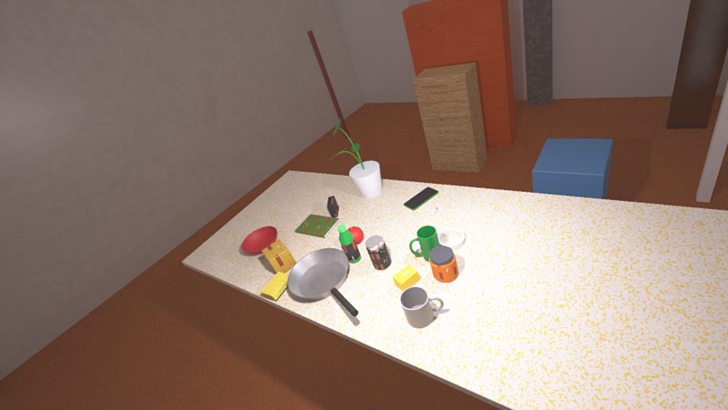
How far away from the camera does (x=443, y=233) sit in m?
1.290

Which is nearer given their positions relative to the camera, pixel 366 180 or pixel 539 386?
pixel 539 386

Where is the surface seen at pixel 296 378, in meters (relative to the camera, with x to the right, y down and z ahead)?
(-0.392, 1.014, 2.064)

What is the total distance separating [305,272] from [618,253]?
40.68 inches

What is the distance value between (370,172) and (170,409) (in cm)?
193.5

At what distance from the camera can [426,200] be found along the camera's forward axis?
150.0 centimetres

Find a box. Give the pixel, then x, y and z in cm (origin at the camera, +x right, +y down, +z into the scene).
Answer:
(332, 207), at (-14.0, 0.9, 158.3)

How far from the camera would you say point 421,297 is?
3.501ft

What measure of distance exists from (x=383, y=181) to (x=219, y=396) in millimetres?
1636

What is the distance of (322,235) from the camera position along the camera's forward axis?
1.520 metres

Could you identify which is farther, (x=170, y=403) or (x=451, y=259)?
(x=170, y=403)

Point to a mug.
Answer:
[415,301]

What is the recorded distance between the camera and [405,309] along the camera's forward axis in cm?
99.7

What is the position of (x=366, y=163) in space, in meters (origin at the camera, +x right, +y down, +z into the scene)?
(0.010, -0.198, 1.669)

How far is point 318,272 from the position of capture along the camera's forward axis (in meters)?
1.353

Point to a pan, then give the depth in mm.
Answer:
(321, 276), 1326 mm

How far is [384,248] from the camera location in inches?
48.10

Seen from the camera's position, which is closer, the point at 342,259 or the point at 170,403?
the point at 342,259

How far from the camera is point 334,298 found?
1.227 m

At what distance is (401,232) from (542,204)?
52.3 centimetres
